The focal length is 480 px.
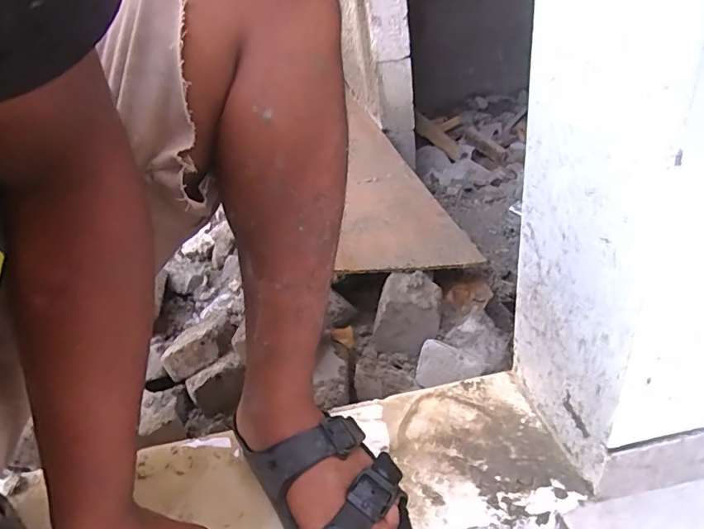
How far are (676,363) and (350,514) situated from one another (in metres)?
0.262

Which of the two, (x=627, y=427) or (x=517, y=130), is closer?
(x=627, y=427)

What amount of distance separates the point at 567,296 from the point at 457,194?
3.794ft

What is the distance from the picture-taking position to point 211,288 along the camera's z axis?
0.821m

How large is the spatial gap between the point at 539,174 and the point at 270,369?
279mm

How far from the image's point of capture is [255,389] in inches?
16.97

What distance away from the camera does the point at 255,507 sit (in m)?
0.437

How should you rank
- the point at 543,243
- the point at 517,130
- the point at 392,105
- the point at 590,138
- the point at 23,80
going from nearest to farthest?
the point at 23,80
the point at 590,138
the point at 543,243
the point at 392,105
the point at 517,130

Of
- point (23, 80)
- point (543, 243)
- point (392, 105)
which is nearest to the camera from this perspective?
point (23, 80)

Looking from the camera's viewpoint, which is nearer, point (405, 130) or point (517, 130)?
point (405, 130)

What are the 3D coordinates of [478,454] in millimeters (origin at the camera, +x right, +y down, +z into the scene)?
(121, 181, 455)

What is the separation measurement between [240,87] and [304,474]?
29.8 centimetres

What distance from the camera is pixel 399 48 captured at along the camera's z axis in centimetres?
135.7

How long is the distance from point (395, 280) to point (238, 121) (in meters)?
0.377

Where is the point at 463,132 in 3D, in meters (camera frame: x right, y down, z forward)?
(0.536, -0.635, 2.291)

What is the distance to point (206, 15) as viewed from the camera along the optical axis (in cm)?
30.6

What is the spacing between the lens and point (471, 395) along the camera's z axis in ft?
1.696

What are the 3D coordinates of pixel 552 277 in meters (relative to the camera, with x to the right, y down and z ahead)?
(0.167, 0.011, 0.395)

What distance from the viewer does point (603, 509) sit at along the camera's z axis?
1.288 feet

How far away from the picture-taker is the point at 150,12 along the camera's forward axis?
31.4cm

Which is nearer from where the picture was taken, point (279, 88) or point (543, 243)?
point (279, 88)

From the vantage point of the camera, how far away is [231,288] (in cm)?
81.2

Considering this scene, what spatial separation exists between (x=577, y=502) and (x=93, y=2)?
0.479 m
